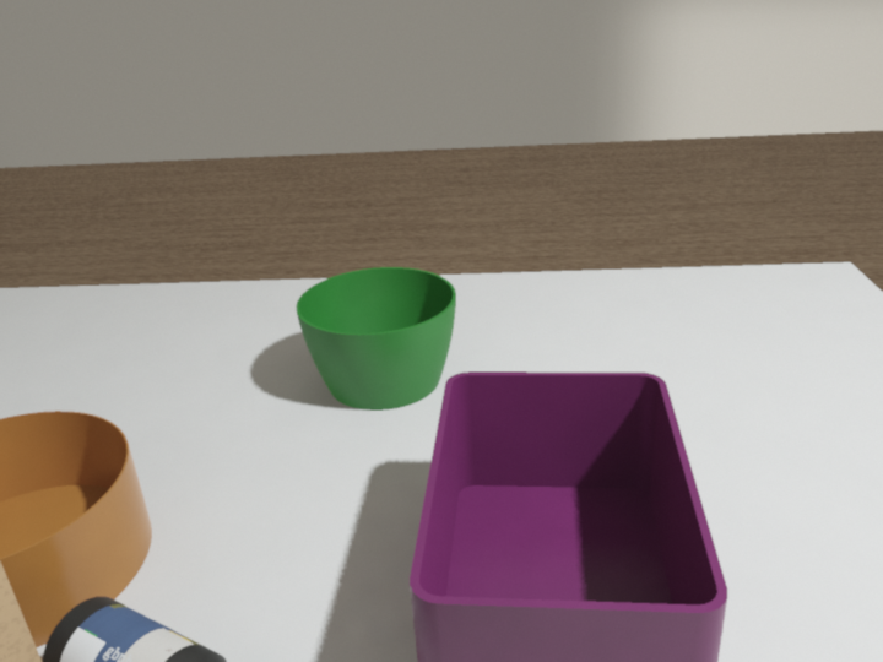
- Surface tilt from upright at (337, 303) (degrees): 10
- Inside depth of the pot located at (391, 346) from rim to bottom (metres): 0.090
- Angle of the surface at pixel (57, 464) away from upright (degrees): 0
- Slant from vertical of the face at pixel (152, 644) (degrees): 81
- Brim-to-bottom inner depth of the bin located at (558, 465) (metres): 0.102
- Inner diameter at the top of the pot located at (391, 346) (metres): 0.147
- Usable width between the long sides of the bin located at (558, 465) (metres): 0.147
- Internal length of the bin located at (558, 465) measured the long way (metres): 0.216
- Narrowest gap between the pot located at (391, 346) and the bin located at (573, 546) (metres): 0.117
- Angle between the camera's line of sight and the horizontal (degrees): 27
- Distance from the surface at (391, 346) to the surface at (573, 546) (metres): 0.237
